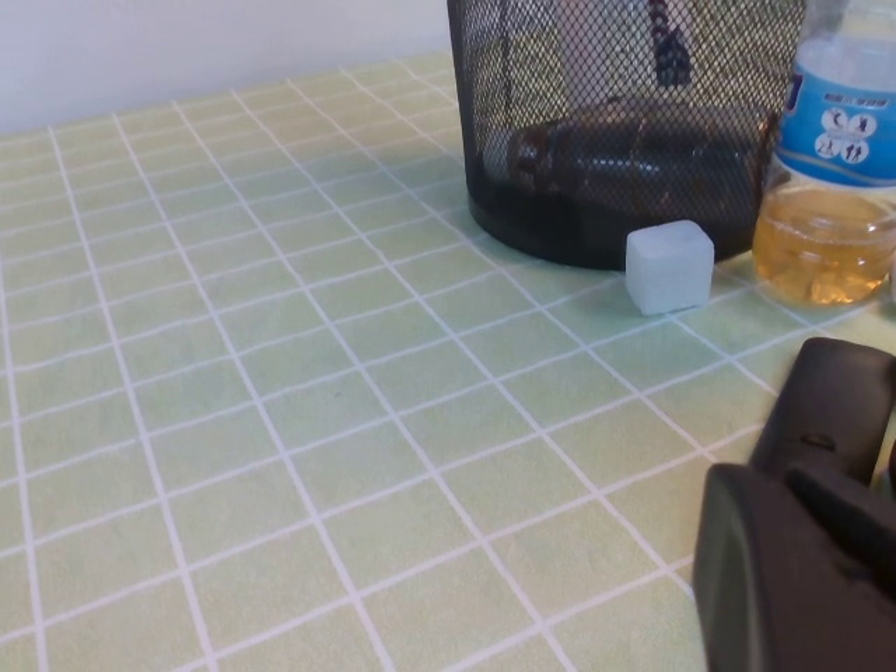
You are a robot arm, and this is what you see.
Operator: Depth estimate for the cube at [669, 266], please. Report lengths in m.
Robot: 0.379 meters
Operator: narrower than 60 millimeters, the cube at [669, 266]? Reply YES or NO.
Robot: YES
